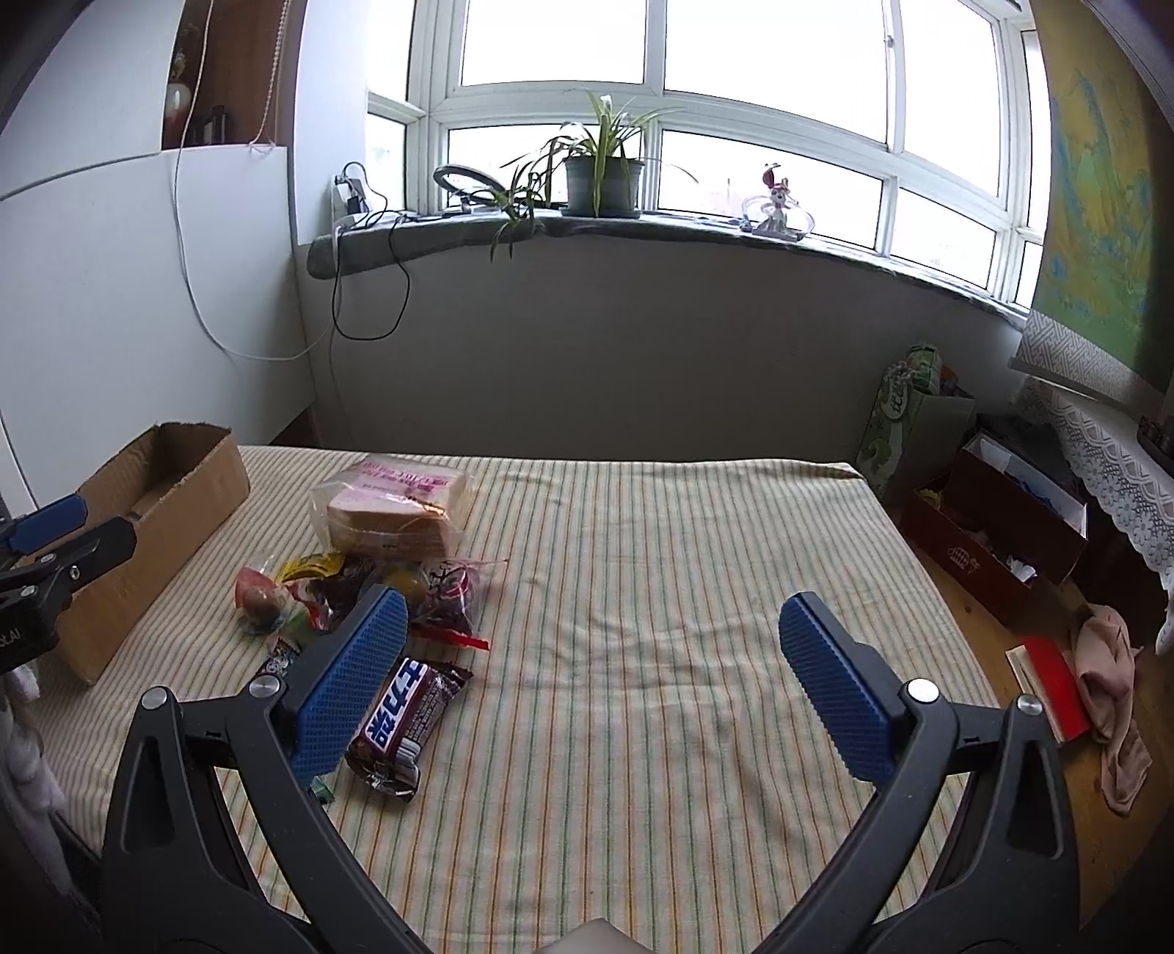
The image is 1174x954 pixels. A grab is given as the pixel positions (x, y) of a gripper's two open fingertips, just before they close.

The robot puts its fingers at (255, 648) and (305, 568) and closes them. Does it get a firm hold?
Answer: No

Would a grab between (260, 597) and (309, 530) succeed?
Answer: No

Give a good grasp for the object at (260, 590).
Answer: [[228, 631], [287, 569]]

